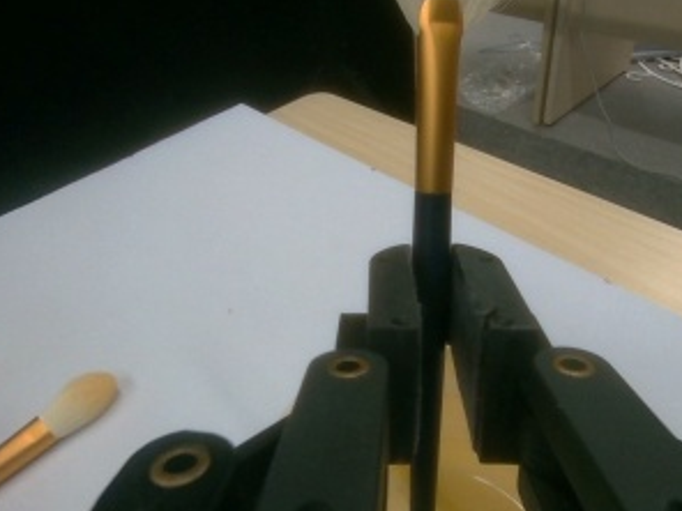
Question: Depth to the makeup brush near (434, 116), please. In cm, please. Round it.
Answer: 8

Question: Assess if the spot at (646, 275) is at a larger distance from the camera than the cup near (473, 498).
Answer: Yes

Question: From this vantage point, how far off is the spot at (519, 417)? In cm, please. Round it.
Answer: 7

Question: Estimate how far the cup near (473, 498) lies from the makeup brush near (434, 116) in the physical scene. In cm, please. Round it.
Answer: 18

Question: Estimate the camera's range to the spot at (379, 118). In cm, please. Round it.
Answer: 51

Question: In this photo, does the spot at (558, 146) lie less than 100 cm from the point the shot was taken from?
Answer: No

